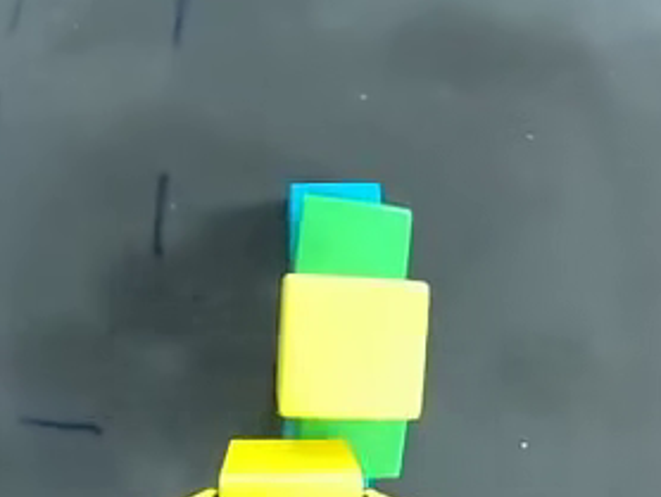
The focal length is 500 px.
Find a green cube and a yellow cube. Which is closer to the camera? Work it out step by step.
Green cube: at (353, 238), depth ≈ 13.3 cm
Yellow cube: at (353, 331), depth ≈ 10.2 cm
Comparison: 10.2 < 13.3
Closer to the camera: yellow cube
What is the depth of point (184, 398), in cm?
19.1
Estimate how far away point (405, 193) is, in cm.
19.4
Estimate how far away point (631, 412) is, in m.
0.20
